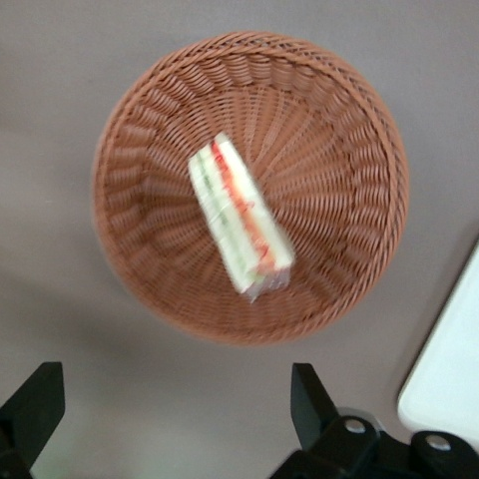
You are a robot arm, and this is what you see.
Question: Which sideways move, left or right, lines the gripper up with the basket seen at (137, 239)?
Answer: Left

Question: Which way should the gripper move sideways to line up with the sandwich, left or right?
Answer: Right

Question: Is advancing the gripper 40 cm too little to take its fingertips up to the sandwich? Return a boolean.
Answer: False

